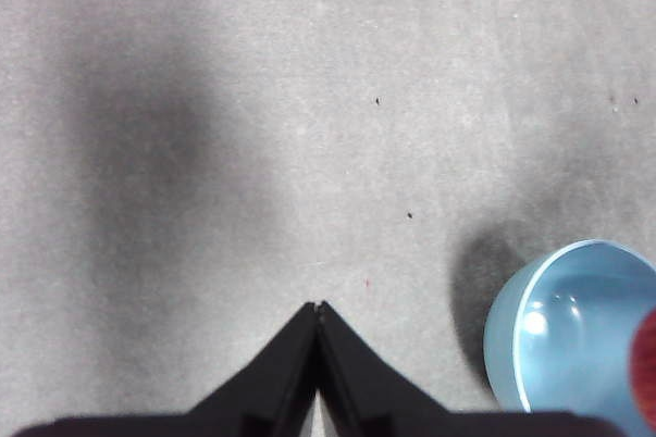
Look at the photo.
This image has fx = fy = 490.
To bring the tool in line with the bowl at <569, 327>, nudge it right.
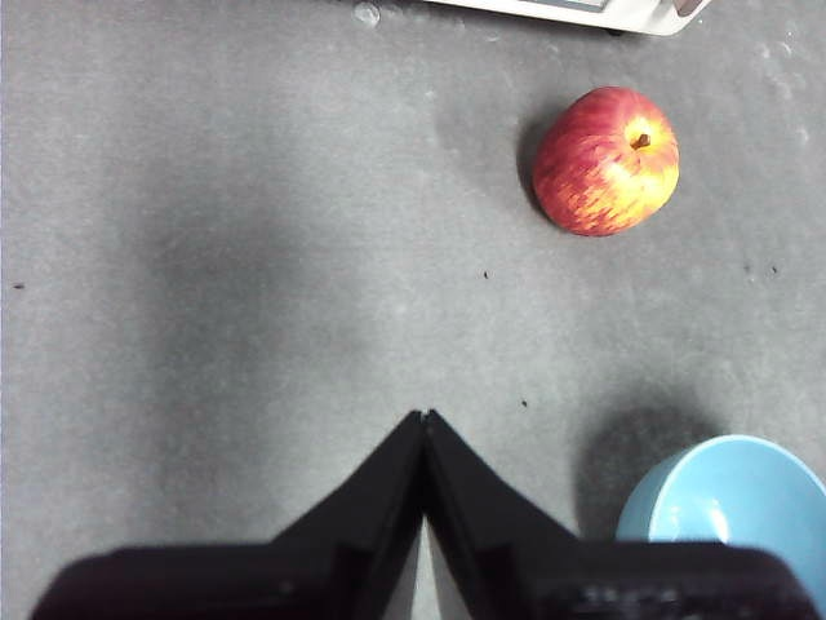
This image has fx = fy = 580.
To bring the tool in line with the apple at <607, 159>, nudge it right.
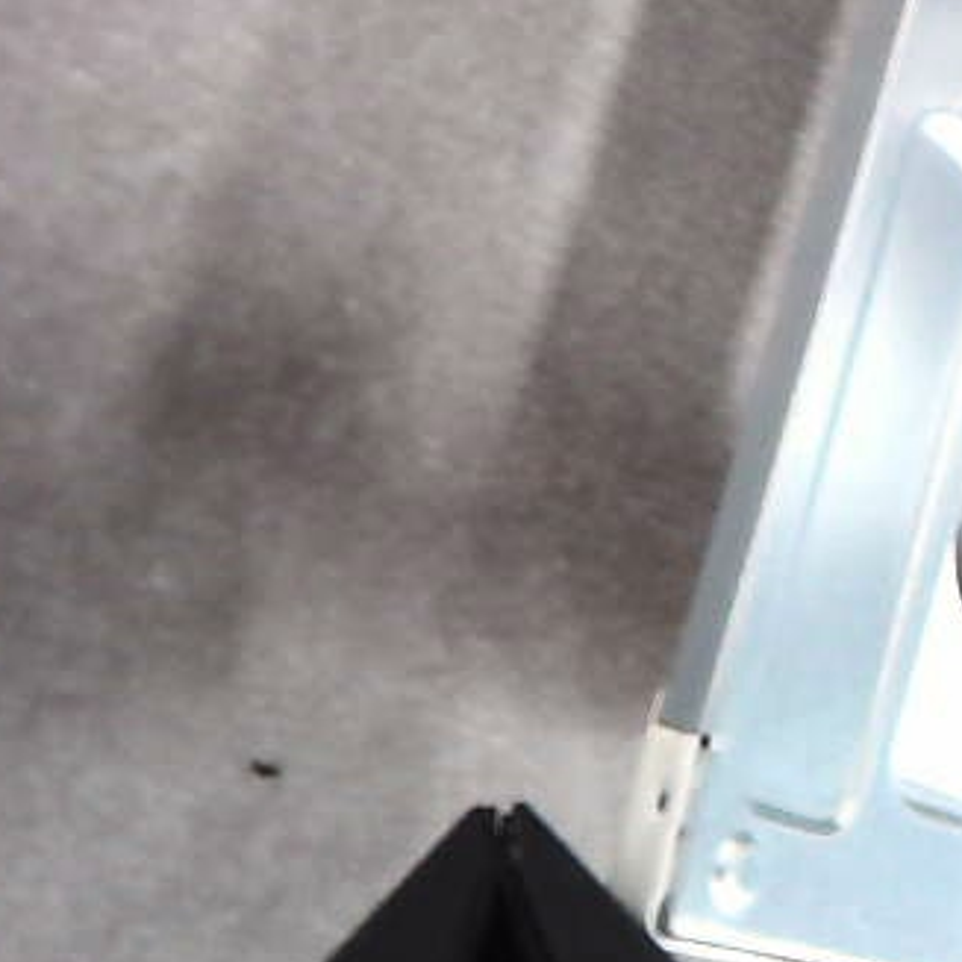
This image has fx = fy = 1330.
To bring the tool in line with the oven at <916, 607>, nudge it right.
